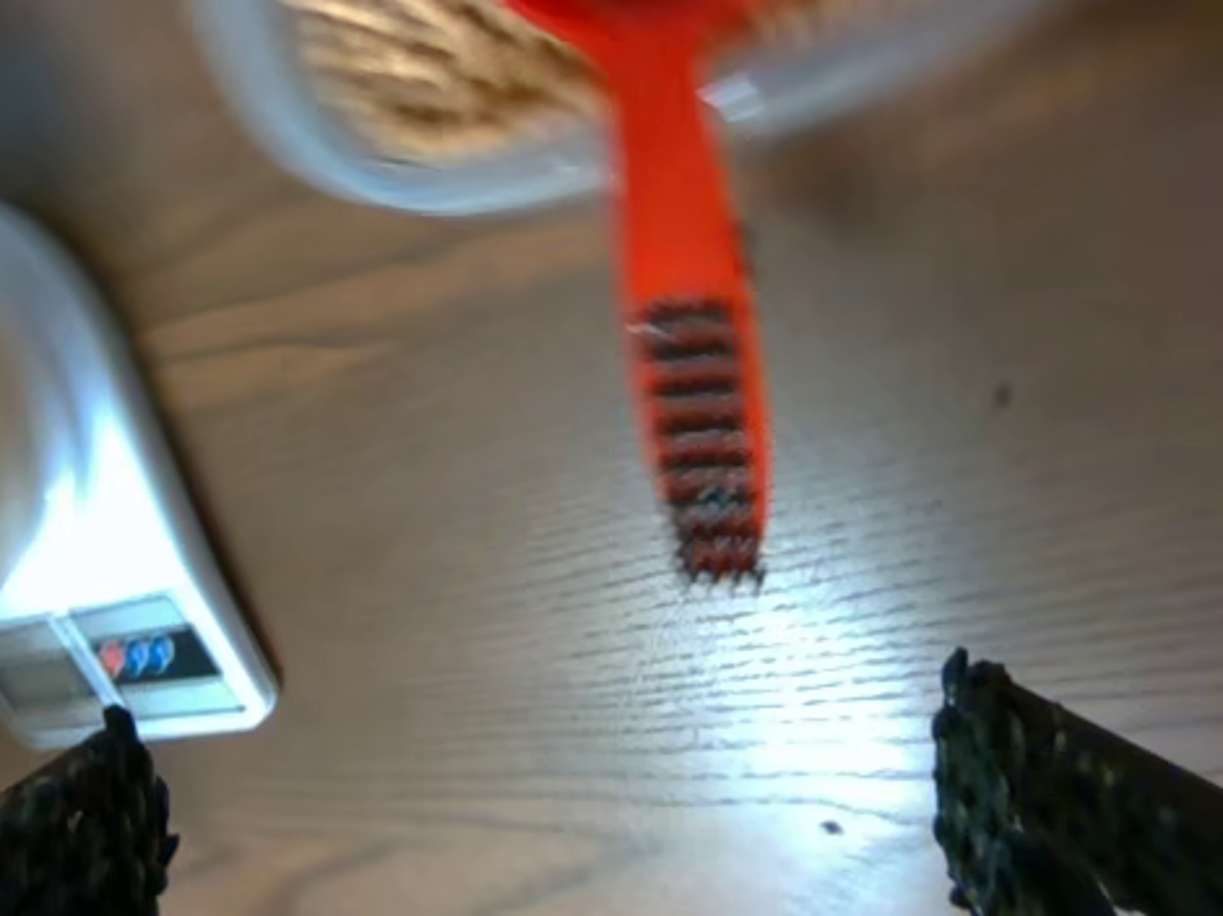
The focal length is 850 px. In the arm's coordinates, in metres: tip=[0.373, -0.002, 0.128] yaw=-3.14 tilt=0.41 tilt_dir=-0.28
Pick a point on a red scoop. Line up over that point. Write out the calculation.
Red scoop: pixel (677, 310)
Going straight down, the gripper lands at: (659, 551)
Offset right in the picture ≈ 0.001 m
Offset up in the picture ≈ 0.044 m
Picture right, in the arm's axes = (cos(yaw), sin(yaw)) = (cos(-3.14), sin(-3.14)) = (-1.000, -0.002)
Picture up, in the arm's axes = (-sin(yaw), cos(yaw)) = (0.002, -1.000)
Move = offset right × picture right + offset up × picture up = 0.001 × (-1.000, -0.002) + 0.044 × (0.002, -1.000) = (-0.001, -0.044) m
New position = tip + move = (0.373, -0.002) + (-0.001, -0.044) = (0.372, -0.046) m
Distance to move = √((-0.001)² + (-0.044)²) = 0.044 m
Already lined up (within 0.02 m)? 0.044 ≥ 0.02, so no
